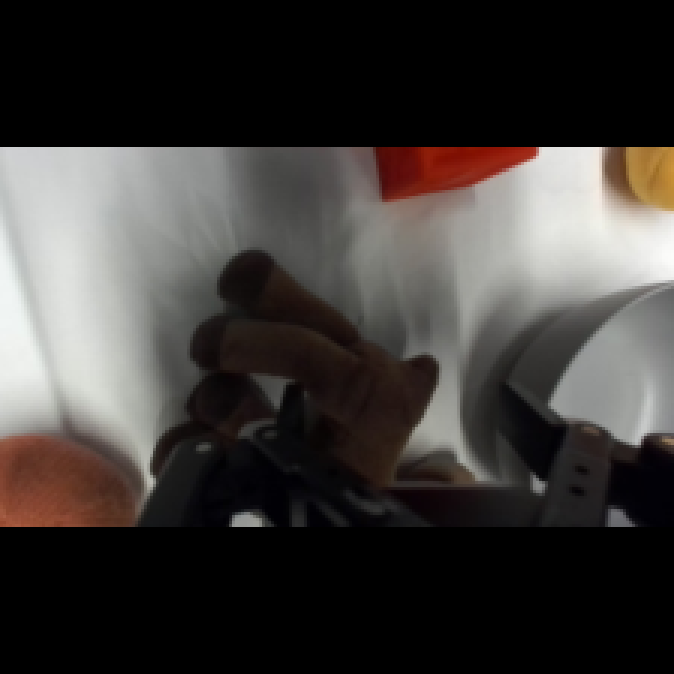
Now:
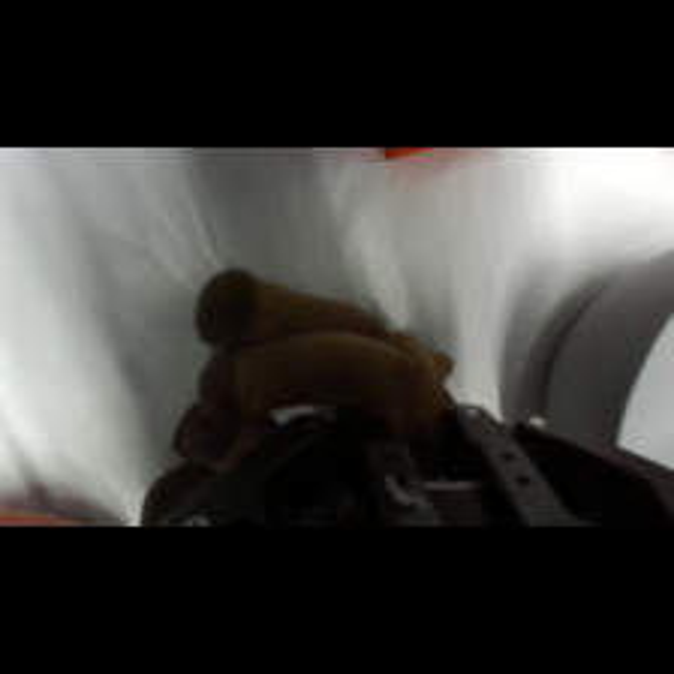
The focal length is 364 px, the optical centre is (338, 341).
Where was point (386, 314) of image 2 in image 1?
[367, 325]
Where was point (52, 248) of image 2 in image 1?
[118, 240]
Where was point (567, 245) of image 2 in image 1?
[527, 284]
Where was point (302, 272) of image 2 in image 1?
[306, 281]
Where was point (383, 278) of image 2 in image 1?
[371, 293]
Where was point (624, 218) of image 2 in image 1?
[577, 267]
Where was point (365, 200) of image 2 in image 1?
[362, 230]
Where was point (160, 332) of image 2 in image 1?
[189, 315]
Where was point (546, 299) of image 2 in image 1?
[508, 326]
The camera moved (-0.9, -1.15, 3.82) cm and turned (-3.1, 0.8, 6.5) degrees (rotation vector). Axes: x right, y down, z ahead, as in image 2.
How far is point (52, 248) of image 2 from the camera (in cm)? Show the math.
In image 1: (118, 240)
Lens distortion: small
Without the rotation = (118, 240) rotated by (3.1, -0.8, -6.5) degrees = (96, 244)
Disparity in x = 96 − 52 = 44 px
Pixels from centre = 96 − 338 = -242 px
Depth = (focal length × move right − pixels from centre × move ahead) / disparity = (364 × (-0.9) − (-242) × 3.82) / 44 = (-327.6 − (-924.44)) / 44 = 596.84 / 44 = 13.6 cm
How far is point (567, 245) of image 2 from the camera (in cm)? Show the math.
In image 1: (527, 284)
Lens distortion: small
Without the rotation = (527, 284) rotated by (3.1, -0.8, -6.5) degrees = (514, 243)
Disparity in x = 514 − 567 = -53 px
Pixels from centre = 514 − 338 = 176 px
Depth = (focal length × move right − pixels from centre × move ahead) / disparity = (364 × (-0.9) − 176 × 3.82) / (-53) = (-327.6 − 672.32) / (-53) = -999.92 / (-53) = 18.9 cm
